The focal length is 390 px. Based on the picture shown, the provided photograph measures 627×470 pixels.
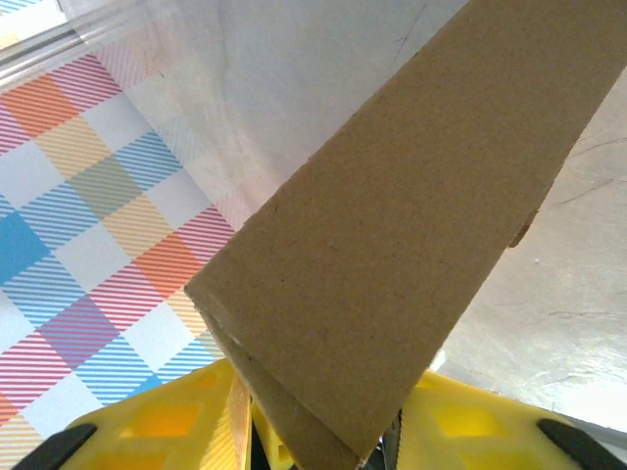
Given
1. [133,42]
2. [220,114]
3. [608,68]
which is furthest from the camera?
[133,42]

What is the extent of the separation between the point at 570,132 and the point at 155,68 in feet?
1.531

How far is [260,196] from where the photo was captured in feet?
1.485

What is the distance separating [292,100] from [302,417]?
241mm

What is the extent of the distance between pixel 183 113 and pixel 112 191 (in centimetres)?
28.5

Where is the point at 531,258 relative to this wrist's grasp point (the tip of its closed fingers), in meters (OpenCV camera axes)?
(0.113, -0.023, 0.103)

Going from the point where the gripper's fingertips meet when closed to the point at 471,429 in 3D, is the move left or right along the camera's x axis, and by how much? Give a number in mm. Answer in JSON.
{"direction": "right", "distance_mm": 30}

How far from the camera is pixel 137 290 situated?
66.1 cm

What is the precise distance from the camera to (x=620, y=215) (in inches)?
5.82

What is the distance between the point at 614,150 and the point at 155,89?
505 millimetres

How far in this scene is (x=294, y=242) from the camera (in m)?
0.075

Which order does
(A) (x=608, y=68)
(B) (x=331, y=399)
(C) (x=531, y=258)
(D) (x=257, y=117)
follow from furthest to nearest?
(D) (x=257, y=117)
(C) (x=531, y=258)
(A) (x=608, y=68)
(B) (x=331, y=399)

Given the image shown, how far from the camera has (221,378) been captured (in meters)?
0.081

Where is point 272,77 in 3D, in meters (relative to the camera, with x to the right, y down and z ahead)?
(-0.026, -0.113, 0.273)

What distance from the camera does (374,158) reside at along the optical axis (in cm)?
8.1

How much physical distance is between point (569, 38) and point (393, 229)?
7.0 centimetres

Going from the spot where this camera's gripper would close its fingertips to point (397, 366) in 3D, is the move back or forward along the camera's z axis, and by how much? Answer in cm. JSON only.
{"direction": "back", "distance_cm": 2.2}

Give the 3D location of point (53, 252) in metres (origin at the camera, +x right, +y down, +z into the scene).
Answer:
(-0.421, 0.026, 0.628)

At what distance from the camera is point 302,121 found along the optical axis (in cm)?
28.0

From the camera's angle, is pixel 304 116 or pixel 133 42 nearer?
pixel 304 116

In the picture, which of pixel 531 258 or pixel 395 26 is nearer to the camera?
pixel 395 26

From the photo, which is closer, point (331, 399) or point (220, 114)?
point (331, 399)

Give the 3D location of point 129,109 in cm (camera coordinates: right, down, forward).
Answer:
(-32.7, -23.2, 69.8)

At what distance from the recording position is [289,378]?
69mm

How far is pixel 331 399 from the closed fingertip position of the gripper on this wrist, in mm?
25

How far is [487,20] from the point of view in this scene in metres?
0.093

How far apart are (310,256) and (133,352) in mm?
671
